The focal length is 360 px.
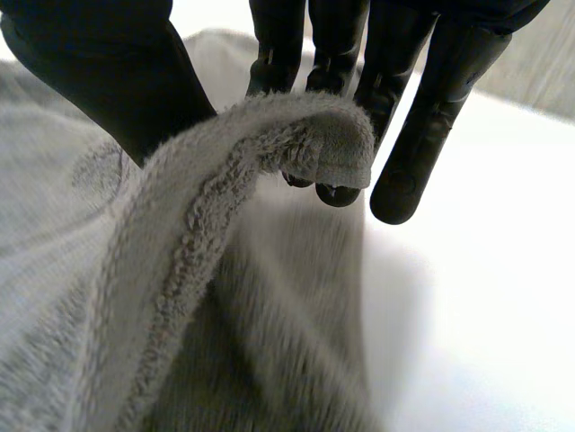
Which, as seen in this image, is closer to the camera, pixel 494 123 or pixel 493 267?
pixel 493 267

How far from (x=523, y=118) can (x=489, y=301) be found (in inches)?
12.62

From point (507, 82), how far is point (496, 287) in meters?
0.48

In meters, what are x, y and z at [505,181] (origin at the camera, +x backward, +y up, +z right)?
(-0.255, 0.023, 0.161)

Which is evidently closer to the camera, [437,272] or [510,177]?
[437,272]

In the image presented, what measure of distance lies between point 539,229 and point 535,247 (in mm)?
21

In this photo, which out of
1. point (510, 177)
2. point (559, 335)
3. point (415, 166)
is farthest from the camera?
point (510, 177)

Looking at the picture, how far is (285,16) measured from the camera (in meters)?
0.13

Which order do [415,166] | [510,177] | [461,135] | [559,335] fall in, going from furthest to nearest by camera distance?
[461,135] > [510,177] > [559,335] > [415,166]

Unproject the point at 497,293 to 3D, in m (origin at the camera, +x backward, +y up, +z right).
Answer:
(-0.164, -0.038, 0.099)

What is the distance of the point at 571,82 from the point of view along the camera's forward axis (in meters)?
0.47

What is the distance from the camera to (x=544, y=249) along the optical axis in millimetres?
194

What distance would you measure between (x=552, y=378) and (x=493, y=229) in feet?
0.29

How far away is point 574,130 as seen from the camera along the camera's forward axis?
0.38m

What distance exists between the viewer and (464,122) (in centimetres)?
34.7

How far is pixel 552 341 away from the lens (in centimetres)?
14.7

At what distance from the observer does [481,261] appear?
180mm

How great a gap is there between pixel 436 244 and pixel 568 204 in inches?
4.97

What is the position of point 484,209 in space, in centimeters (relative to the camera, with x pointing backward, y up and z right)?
(-22.0, 0.2, 12.5)

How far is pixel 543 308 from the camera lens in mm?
159

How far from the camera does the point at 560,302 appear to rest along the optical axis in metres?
0.16

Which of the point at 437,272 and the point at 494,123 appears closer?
the point at 437,272

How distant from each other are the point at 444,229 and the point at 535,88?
0.44 meters
